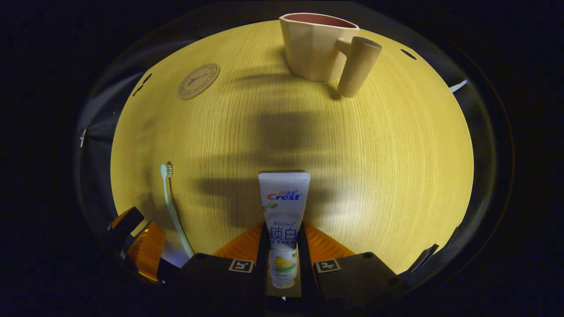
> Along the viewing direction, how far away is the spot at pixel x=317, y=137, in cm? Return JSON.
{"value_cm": 16.7}
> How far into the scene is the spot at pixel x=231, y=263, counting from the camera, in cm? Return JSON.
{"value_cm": 6.1}
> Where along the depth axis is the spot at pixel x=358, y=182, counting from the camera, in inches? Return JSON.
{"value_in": 6.2}
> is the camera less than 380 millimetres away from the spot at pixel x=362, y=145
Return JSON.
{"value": true}
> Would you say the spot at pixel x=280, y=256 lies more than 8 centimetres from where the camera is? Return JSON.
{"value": true}
